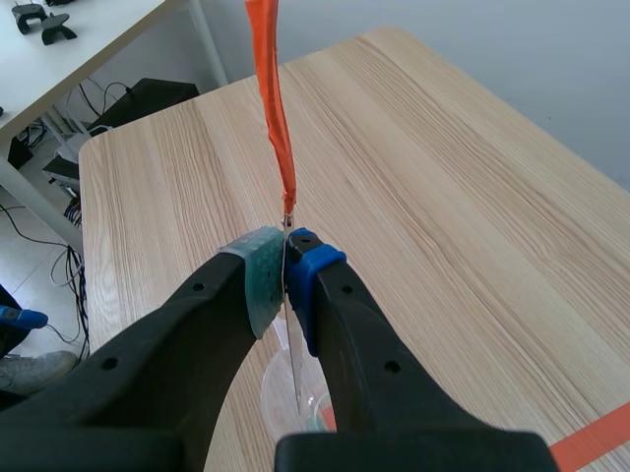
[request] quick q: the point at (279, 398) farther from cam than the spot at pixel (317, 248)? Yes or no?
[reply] Yes
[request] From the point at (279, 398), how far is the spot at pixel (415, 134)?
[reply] About 39.5 cm apart.
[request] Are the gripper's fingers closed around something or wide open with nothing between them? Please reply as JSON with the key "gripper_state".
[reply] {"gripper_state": "closed around something"}
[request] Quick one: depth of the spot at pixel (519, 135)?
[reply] That's 49.9 cm.
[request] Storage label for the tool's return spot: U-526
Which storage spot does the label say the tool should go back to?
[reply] The label says the tool should go back to U-526.
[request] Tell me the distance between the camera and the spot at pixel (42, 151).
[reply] Its depth is about 198.7 cm.
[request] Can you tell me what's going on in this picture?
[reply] A black two-fingered gripper with teal and blue wrapped tips holds a thin metal tool with an orange-wrapped handle above a light wood-grain table, with a clear round item beneath it.
